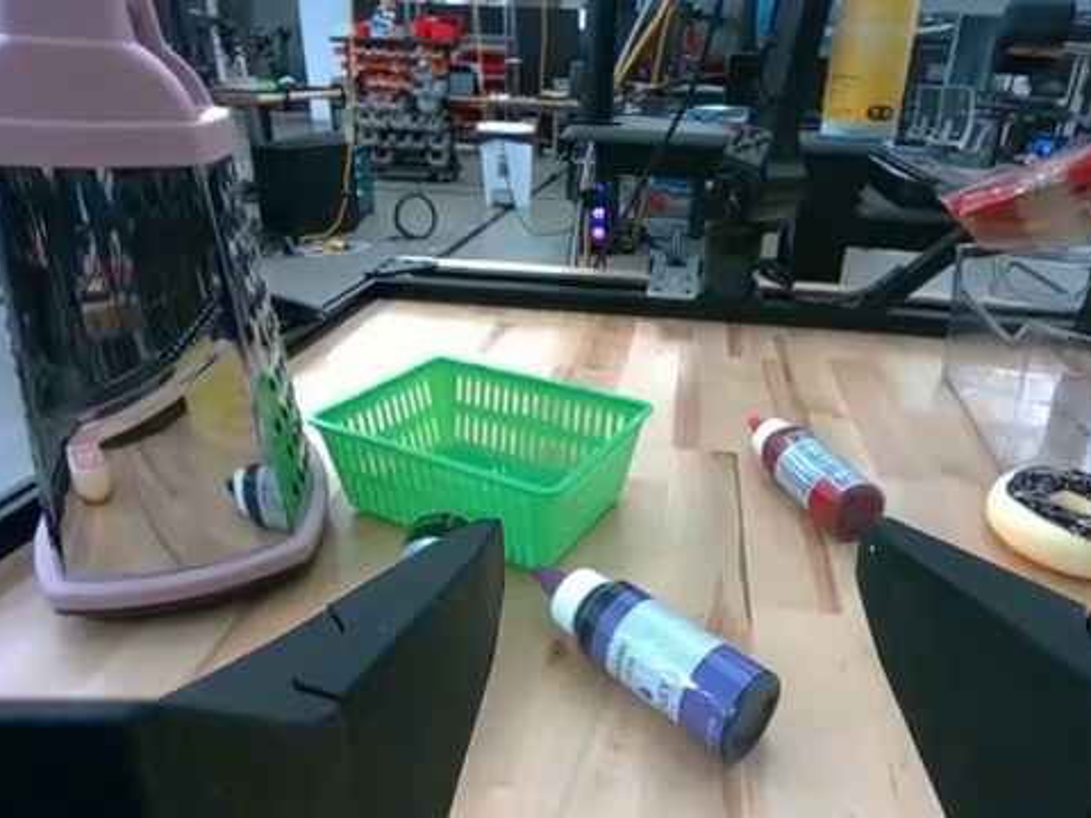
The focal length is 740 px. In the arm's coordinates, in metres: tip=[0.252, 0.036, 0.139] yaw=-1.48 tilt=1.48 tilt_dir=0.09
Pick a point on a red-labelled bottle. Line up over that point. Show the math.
Red-labelled bottle: pixel (844, 501)
Spot straight below the gripper: below the image
Offset right in the image ≈ 0.109 m
Offset up in the image ≈ 0.237 m
Image right, in the arm's axes = (cos(yaw), sin(yaw)) = (cos(-1.48), sin(-1.48)) = (0.091, -0.996)
Image up, in the arm's axes = (-sin(yaw), cos(yaw)) = (0.996, 0.091)
Move = offset right · image right + offset up · image up = 0.109 · (0.091, -0.996) + 0.237 · (0.996, 0.091) = (0.246, -0.087) m
New position = tip + move = (0.252, 0.036) + (0.246, -0.087) = (0.498, -0.051) m
Length of the move = √(0.246² + (-0.087)²) = 0.261 m
Lined up before moving (within 0.02 m)? 0.261 ≥ 0.02, so no
